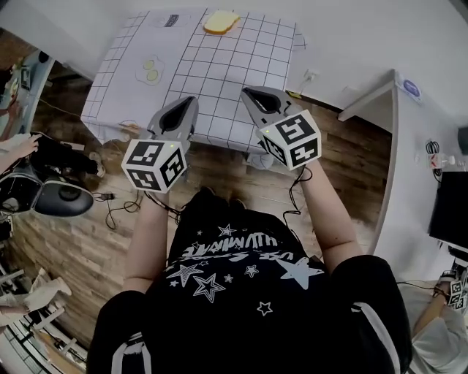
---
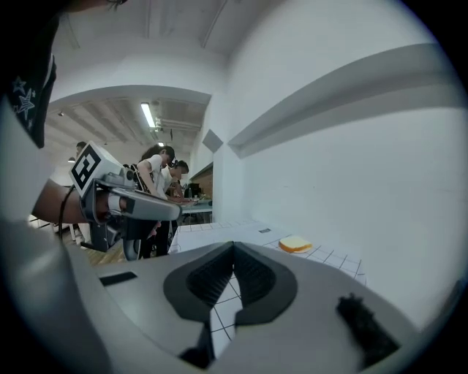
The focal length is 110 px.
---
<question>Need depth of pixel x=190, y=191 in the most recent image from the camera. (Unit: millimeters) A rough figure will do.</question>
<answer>2109 millimeters</answer>
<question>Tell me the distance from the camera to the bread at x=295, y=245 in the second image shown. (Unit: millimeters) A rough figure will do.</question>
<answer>425 millimeters</answer>
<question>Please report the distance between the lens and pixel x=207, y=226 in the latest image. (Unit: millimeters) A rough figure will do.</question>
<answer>708 millimeters</answer>
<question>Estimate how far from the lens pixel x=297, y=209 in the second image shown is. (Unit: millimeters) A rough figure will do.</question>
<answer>572 millimeters</answer>
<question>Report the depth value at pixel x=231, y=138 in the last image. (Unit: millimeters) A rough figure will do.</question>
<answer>986 millimeters</answer>
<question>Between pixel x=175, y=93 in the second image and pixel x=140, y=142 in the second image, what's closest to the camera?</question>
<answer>pixel x=175, y=93 in the second image</answer>
